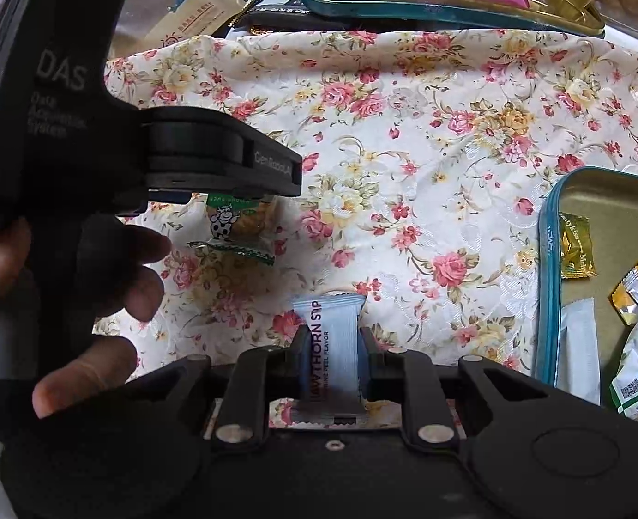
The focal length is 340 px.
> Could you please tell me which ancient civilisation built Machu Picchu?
Machu Picchu was built by the Inca civilisation.
> how much behind the surface at 469,87 is the surface at 247,97
Give it in millimetres.
43 mm
> What's the distance between the pale blue hawthorn strip packet at 331,355 and the teal-rimmed gold tin at 548,281? Give it in millimetres.
134 mm
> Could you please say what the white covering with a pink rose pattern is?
A floral cloth
> How far is the surface at 247,97 away from the surface at 225,93? Give it in millimetres.
23 mm
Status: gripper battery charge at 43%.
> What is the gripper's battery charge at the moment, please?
43%
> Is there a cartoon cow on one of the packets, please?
Yes, there is.
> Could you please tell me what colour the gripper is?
Black
> Can you tell me which is farther away, the pale blue hawthorn strip packet at 331,355 or the teal-rimmed gold tin at 548,281?
The teal-rimmed gold tin
